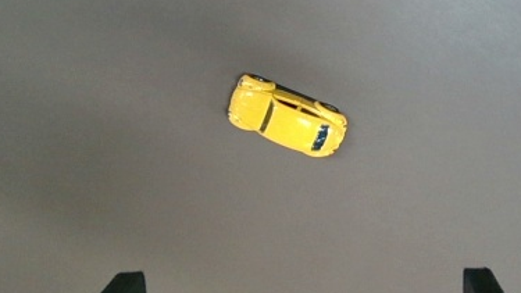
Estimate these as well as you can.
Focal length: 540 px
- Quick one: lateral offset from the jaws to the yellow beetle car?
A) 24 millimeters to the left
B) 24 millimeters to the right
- A
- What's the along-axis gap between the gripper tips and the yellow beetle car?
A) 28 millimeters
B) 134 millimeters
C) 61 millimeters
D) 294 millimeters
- D
